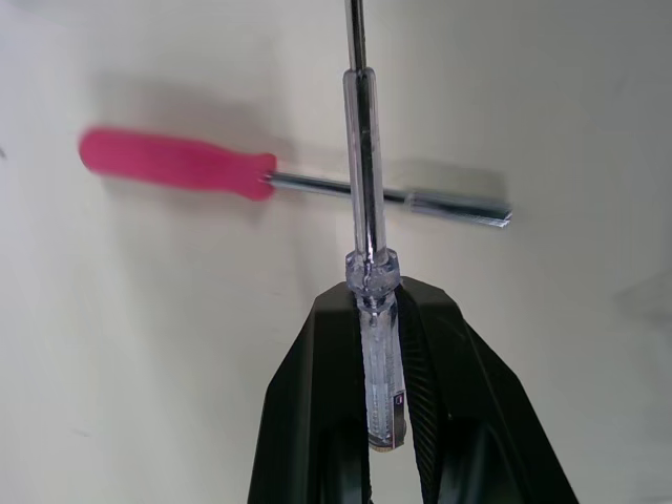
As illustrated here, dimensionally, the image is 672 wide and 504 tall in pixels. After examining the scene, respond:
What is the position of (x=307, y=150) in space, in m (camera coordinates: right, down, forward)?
(-0.013, -0.038, 0.150)

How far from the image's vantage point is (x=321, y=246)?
15.9 centimetres

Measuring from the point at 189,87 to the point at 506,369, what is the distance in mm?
149

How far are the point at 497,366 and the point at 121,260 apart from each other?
0.186 metres

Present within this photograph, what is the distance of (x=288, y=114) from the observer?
0.487ft

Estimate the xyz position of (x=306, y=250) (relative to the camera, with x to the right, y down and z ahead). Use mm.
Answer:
(-14, -1, 162)

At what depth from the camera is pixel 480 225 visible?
0.139 m

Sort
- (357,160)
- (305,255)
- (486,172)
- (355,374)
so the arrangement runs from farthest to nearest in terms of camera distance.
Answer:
(305,255) → (486,172) → (357,160) → (355,374)

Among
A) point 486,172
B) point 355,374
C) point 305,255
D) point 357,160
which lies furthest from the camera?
point 305,255

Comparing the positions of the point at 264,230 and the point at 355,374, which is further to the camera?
the point at 264,230

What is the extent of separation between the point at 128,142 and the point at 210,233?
4.7 cm

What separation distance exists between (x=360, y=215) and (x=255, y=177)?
0.235 ft

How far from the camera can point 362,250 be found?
9.3cm

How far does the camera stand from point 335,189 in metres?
0.149

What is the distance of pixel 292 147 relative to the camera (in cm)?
15.1

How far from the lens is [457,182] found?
5.39 inches

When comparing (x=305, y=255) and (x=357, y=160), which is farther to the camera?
(x=305, y=255)

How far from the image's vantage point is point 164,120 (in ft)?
0.538

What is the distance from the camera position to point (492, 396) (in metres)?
0.063

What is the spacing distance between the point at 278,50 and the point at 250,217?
0.205 feet

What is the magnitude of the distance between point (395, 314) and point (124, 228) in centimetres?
15.1

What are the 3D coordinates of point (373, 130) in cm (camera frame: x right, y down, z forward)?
(0.6, -2.5, 8.4)

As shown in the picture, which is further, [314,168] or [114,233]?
[114,233]
